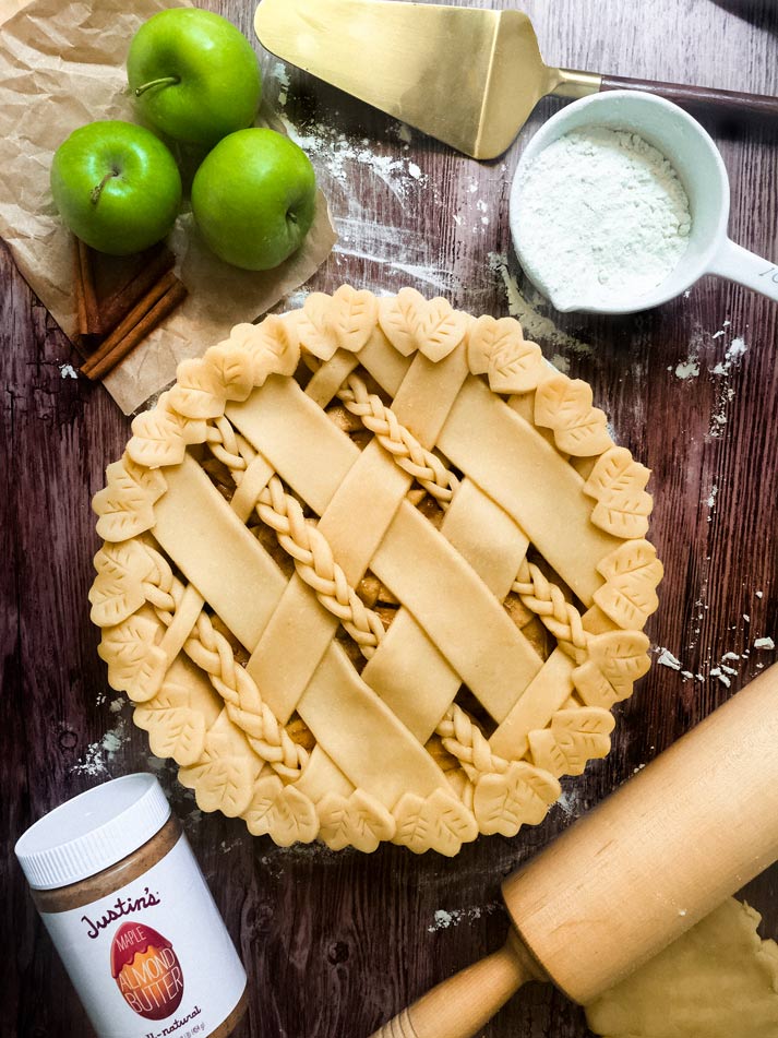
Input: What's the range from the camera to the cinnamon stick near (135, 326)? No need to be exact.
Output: around 62 cm
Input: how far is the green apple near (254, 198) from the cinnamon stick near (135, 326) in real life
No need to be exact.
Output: around 9 cm
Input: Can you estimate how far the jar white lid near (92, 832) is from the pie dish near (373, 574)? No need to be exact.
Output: around 17 cm
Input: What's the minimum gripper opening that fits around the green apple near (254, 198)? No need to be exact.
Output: around 7 cm
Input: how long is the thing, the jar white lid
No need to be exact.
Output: around 7 cm
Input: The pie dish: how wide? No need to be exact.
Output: around 25 cm
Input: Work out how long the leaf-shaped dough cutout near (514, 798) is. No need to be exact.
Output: around 4 cm
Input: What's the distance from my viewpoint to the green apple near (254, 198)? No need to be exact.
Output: around 58 cm
